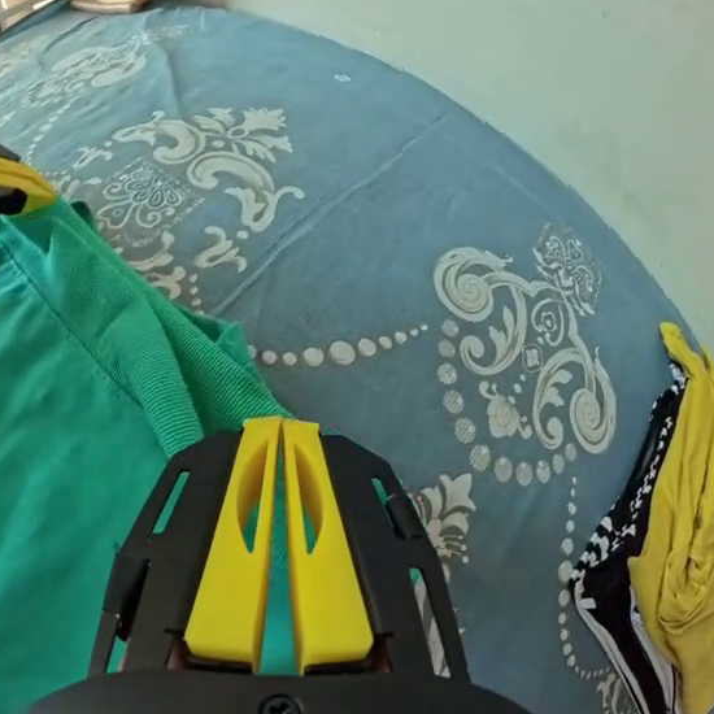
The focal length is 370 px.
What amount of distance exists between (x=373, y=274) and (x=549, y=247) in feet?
0.921

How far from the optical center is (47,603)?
16.2 centimetres

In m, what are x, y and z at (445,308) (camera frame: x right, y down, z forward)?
(0.091, -0.051, 0.375)

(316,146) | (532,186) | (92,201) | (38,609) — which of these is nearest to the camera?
(38,609)

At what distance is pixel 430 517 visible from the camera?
0.916ft

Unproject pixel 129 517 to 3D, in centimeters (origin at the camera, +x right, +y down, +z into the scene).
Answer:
(-16.1, 11.0, 20.7)

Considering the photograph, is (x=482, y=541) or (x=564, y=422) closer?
(x=482, y=541)

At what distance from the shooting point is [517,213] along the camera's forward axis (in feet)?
1.577

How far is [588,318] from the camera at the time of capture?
44.1 centimetres

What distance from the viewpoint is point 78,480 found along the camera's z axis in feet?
0.667

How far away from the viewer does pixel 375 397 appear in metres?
0.313

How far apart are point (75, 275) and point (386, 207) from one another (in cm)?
33.6

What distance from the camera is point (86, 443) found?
217 mm

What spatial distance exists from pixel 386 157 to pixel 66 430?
1.556ft

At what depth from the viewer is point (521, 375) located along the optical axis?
36.8 centimetres

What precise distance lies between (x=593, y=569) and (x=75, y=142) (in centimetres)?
80.6

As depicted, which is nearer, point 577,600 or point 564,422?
point 577,600

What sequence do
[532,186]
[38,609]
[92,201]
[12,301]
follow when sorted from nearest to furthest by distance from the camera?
[38,609] < [12,301] < [92,201] < [532,186]

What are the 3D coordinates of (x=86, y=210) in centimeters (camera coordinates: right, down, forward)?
(-27.6, -17.4, 31.1)

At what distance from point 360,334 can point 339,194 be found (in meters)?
0.183

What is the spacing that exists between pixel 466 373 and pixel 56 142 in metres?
0.618

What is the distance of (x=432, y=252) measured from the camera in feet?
1.324

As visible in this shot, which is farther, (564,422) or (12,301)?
(564,422)
